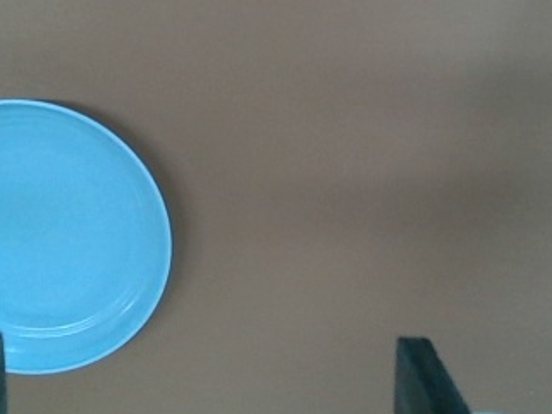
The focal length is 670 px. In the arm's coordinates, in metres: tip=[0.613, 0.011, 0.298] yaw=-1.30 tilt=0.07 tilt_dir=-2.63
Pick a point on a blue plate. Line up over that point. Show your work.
Blue plate: pixel (23, 224)
Spot straight below the gripper: (222, 119)
Gap right in the picture ~ -0.142 m
Gap up in the picture ~ -0.073 m
Picture right, in the arm's axes = (cos(yaw), sin(yaw)) = (cos(-1.30), sin(-1.30)) = (0.267, -0.964)
Picture up, in the arm's axes = (-sin(yaw), cos(yaw)) = (0.964, 0.267)
Move = gap right * picture right + gap up * picture up = -0.142 * (0.267, -0.964) + (-0.073) * (0.964, 0.267) = (-0.108, 0.117) m
Goal = tip + move = (0.613, 0.011) + (-0.108, 0.117) = (0.505, 0.128) m
Length of the move = sqrt((-0.108)**2 + 0.117**2) = 0.159 m
Lined up to begin with (within 0.02 m)? 0.159 >= 0.02, so no
